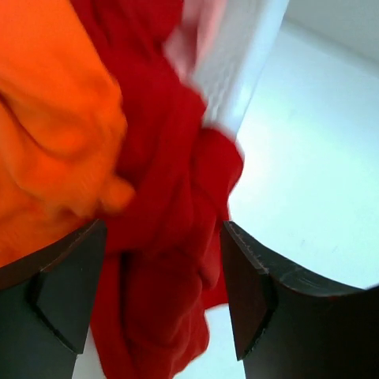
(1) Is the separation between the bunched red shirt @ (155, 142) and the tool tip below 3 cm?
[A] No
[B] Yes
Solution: [A] No
